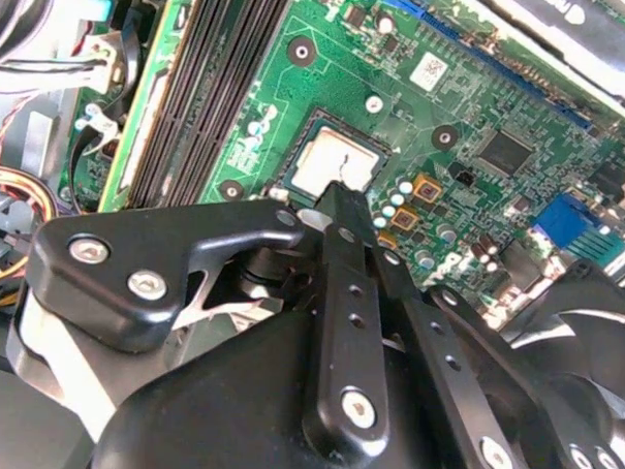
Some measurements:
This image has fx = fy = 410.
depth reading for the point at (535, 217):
21.2 centimeters.
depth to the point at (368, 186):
20.3 centimeters.
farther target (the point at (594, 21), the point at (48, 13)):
The point at (48, 13).
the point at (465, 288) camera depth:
23.7 centimeters.
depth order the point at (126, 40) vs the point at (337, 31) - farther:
The point at (337, 31).
